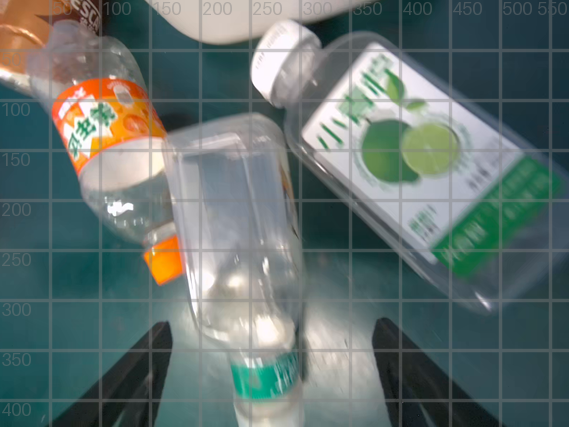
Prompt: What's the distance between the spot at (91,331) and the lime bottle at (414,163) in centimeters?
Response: Close to 26.1cm.

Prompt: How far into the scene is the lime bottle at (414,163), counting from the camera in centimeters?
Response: 10.8cm from the camera.

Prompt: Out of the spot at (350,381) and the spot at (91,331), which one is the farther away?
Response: That would be the spot at (91,331).

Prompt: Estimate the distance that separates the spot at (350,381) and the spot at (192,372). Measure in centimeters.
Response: Best guess: 11.2cm.

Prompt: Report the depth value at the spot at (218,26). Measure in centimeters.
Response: It's about 13.2cm away.

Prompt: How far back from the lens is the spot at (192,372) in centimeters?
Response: I'd estimate 18.0cm.

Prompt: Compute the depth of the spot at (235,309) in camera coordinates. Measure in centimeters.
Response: Estimated at 11.5cm.

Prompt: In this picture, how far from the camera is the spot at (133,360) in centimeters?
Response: Depth: 7.2cm.

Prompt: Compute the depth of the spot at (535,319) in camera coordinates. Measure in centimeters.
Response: Depth: 14.3cm.

